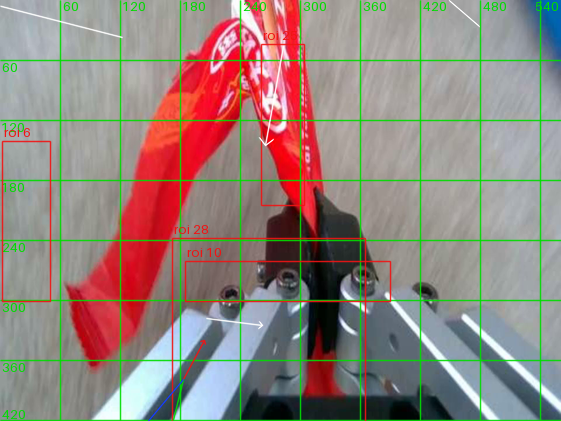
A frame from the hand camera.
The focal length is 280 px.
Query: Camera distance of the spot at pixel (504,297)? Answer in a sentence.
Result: I'd estimate 220 mm.
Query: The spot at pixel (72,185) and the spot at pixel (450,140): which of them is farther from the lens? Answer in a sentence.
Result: The spot at pixel (450,140) is further away.
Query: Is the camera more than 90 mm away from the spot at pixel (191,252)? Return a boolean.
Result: true
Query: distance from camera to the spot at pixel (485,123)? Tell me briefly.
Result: Roughly 264 mm from the viewpoint.
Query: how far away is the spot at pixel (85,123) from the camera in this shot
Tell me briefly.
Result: 225 mm from the camera.
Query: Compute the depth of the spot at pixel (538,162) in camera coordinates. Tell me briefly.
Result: Roughly 257 mm from the viewpoint.
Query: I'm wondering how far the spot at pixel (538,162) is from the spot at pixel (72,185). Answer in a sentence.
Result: I'd say 392 mm.
